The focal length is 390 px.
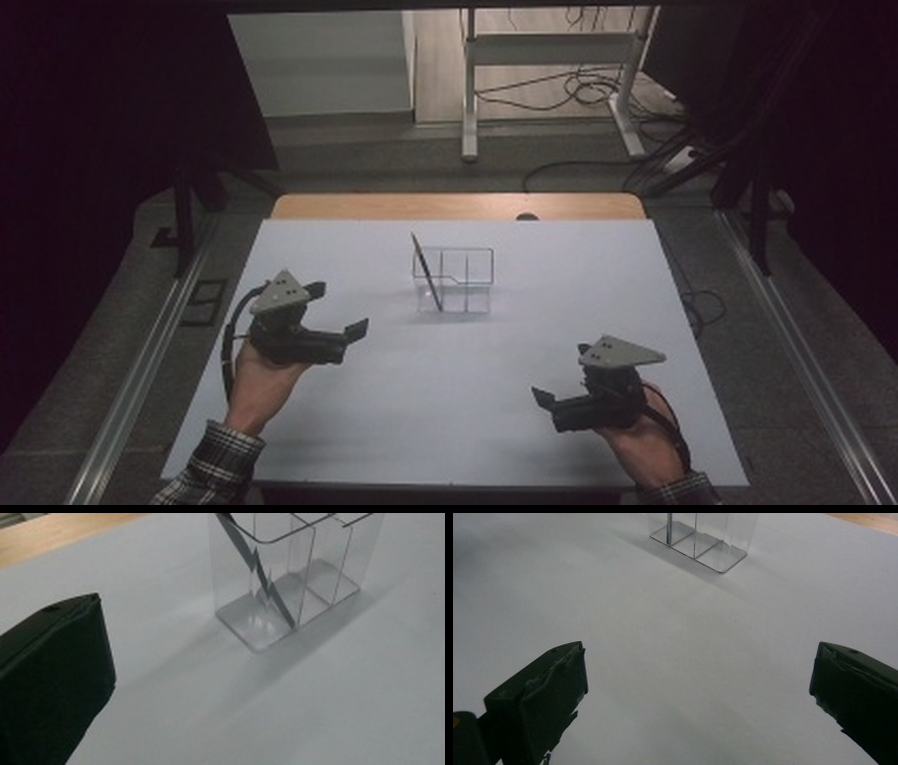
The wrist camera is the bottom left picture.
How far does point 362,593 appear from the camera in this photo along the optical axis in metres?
0.339

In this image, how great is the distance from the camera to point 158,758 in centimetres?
24.3

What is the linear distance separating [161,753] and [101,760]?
0.119 feet

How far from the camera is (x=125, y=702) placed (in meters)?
0.273

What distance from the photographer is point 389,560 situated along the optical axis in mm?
371

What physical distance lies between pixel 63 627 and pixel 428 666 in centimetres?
28.1

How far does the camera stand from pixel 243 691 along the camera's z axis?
0.274m

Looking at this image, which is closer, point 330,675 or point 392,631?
point 330,675

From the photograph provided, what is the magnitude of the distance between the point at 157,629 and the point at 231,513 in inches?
4.32

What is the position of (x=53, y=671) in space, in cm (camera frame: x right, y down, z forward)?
(-3.0, 0.6, 7.3)

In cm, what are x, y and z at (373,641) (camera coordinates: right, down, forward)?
(12.2, 0.2, 30.0)

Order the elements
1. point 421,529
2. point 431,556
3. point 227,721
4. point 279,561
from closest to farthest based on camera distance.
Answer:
point 279,561 → point 227,721 → point 431,556 → point 421,529

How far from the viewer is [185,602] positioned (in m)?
0.337

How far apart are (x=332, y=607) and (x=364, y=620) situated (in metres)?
0.029

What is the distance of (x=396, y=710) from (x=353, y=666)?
0.046 metres

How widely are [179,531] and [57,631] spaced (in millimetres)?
352

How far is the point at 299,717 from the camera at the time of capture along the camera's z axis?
258mm

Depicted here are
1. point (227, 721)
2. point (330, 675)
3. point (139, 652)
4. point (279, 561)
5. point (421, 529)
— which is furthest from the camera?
point (421, 529)

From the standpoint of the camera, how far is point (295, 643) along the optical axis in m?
0.303

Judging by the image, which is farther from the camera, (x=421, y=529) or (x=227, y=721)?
(x=421, y=529)

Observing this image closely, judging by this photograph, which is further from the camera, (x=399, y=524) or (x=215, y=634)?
(x=399, y=524)

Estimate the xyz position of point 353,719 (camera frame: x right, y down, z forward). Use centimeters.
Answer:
(9.0, 5.5, 25.4)

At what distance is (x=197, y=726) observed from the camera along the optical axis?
10.11 inches
